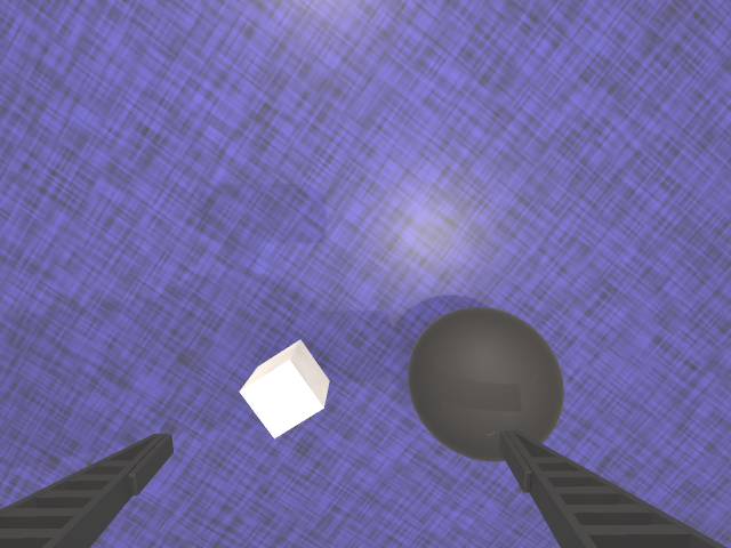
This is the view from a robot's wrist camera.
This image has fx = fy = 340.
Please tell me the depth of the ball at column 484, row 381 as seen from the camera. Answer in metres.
0.125 metres.
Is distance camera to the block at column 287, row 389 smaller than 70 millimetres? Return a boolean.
False
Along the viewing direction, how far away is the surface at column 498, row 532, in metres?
0.205 metres.
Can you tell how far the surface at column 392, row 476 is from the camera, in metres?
0.199 metres.
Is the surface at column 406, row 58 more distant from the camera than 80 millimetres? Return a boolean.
True
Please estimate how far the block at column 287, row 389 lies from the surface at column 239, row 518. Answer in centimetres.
10.7 centimetres.
